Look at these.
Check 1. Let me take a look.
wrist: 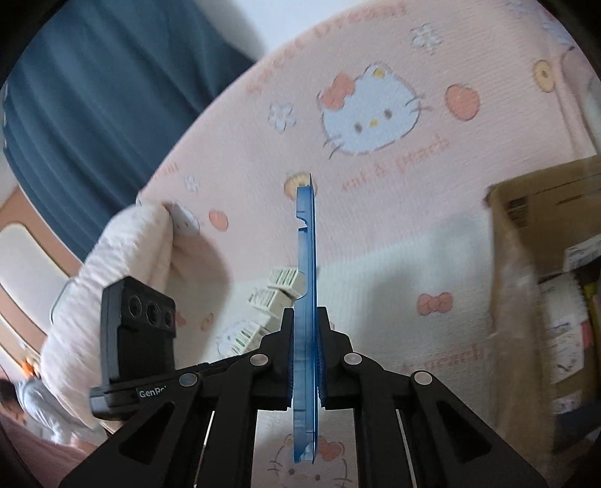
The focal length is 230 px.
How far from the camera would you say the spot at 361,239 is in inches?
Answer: ~17.7 inches
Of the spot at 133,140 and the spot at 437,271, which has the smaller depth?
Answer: the spot at 437,271
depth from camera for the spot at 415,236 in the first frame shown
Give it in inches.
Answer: ~15.9 inches
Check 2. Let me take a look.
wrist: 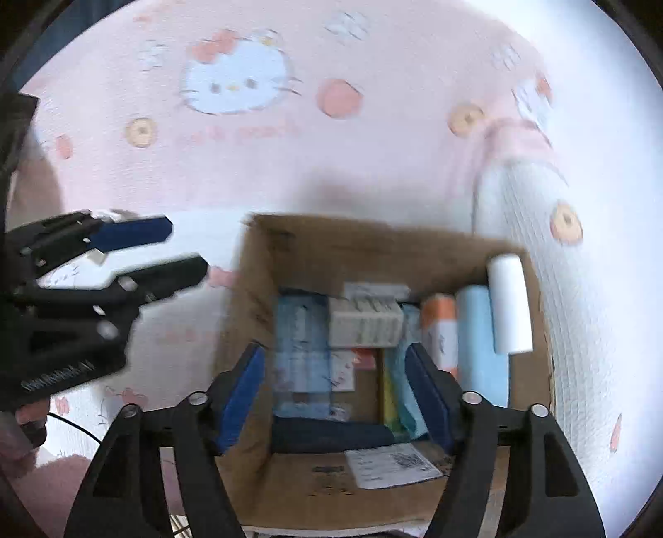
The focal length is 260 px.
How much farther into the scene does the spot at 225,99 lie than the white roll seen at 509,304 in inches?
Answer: ~1.8 inches
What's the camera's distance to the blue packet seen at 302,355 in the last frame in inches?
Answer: ~13.2 inches
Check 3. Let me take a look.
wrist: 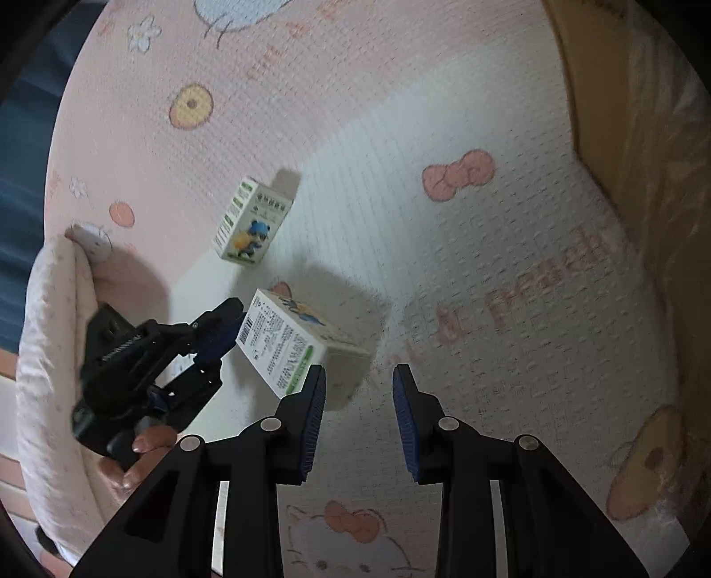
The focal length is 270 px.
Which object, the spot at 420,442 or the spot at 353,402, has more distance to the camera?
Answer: the spot at 353,402
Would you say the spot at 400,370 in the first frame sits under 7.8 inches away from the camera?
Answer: no
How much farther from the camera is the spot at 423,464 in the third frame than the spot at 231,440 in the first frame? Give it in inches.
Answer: 0.9 inches
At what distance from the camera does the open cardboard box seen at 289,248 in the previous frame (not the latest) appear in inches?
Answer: ~10.7 inches
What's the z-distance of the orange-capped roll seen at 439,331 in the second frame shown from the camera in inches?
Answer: ~11.6 inches
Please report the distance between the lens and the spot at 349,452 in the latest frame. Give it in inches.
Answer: ~7.8 inches
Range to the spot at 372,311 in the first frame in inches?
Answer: ~14.4 inches
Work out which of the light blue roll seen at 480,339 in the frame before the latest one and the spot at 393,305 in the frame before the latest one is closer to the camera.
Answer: the light blue roll seen at 480,339 in the frame before the latest one
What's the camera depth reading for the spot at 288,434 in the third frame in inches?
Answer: ~3.1 inches
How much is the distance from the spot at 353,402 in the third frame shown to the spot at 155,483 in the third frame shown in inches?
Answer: ~6.7 inches
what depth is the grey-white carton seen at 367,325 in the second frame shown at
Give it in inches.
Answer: ~12.5 inches
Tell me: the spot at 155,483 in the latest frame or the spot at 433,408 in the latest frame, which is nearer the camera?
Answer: the spot at 155,483 in the latest frame
